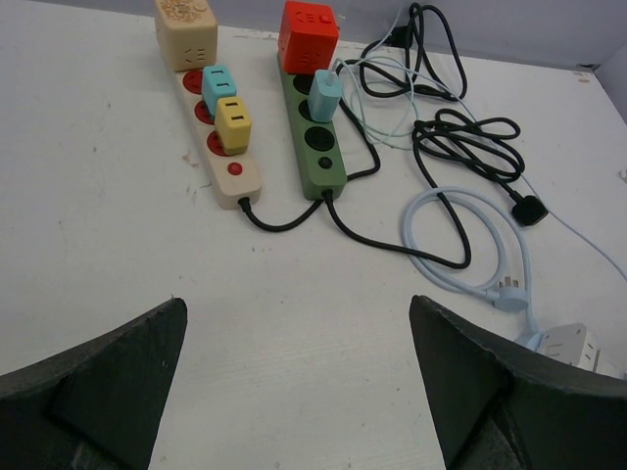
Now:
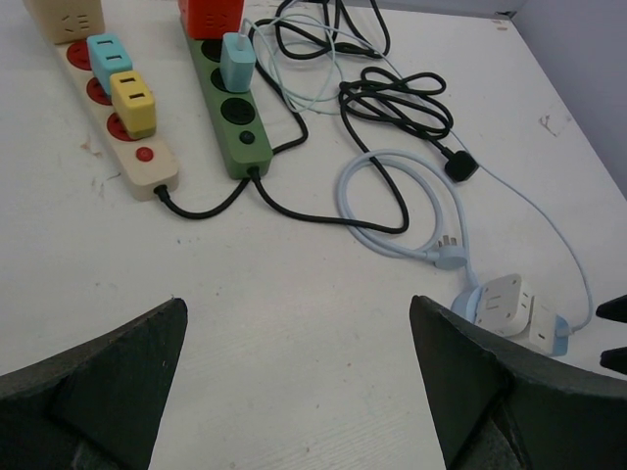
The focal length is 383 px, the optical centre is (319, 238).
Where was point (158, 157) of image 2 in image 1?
[245, 172]
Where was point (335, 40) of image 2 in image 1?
[414, 82]
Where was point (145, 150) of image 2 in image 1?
[236, 165]
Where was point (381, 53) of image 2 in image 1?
[457, 96]
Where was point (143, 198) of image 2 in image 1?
[228, 207]
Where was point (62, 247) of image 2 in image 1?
[156, 241]
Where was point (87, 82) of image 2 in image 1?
[196, 104]
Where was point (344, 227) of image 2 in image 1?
[406, 256]
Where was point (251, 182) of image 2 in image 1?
[324, 204]
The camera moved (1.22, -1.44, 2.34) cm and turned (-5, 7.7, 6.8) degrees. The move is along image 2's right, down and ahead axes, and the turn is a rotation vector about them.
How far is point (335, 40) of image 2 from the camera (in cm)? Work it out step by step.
In image 1: (414, 82)
Lens distortion: small
Without the rotation = (414, 82) rotated by (5, -7.7, -6.8) degrees = (342, 38)
Shift in x = 342 - 335 = 7 px, too small to triangulate
Estimated depth: about 55.9 cm
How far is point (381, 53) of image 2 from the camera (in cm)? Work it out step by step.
In image 1: (457, 96)
Lens distortion: small
Without the rotation = (457, 96) rotated by (5, -7.7, -6.8) degrees = (386, 50)
Shift in x = 386 - 381 = 5 px, too small to triangulate
Estimated depth: about 56.8 cm
